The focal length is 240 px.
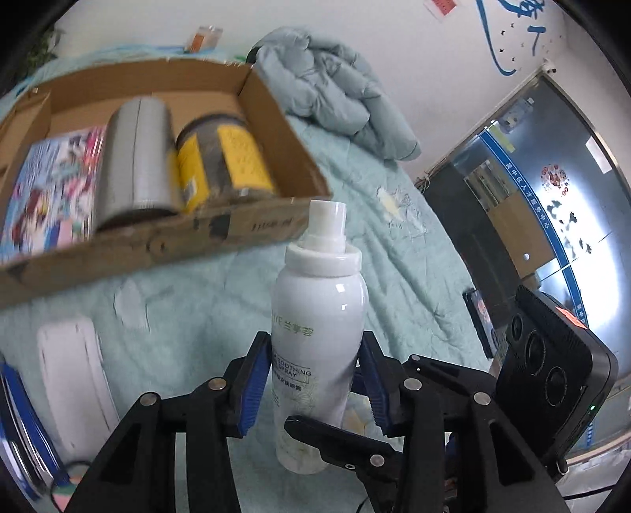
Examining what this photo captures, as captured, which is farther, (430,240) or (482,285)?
(482,285)

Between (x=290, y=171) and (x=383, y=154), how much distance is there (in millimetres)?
378

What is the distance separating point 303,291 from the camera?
91 mm

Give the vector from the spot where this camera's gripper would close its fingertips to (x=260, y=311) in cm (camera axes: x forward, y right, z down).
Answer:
(10.2, -5.3, 0.3)

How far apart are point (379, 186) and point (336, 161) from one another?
11.9 centimetres

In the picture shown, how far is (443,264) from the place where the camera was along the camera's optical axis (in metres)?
0.479

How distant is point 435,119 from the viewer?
1.422 metres

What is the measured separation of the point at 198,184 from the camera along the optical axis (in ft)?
0.561

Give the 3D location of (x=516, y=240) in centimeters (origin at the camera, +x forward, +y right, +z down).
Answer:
(171.7, 192.6, -31.2)

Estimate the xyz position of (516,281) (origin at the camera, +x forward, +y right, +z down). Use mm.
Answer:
(1794, 1981, 87)

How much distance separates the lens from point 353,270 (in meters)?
0.095

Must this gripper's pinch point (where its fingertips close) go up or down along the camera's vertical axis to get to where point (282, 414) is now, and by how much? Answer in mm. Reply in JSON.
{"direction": "down", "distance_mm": 42}

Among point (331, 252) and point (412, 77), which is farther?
point (412, 77)

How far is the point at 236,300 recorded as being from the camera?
0.734ft

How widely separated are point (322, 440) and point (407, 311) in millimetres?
276

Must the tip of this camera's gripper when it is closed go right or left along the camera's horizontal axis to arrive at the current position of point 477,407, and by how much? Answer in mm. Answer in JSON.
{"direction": "right", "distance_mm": 52}

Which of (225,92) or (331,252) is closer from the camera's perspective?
(331,252)

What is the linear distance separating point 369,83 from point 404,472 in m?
0.640

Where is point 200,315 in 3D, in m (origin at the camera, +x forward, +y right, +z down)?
(0.199, -0.104, 0.039)

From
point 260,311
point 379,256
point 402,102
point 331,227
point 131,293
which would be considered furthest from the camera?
point 402,102

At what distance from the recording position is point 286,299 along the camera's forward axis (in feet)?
0.308

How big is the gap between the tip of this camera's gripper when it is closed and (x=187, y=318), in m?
0.129

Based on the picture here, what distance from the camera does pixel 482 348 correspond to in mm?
419

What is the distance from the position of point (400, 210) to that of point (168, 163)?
444mm

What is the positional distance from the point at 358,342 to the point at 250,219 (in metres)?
0.147

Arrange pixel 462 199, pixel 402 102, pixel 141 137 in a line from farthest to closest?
pixel 462 199
pixel 402 102
pixel 141 137

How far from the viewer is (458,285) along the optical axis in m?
0.477
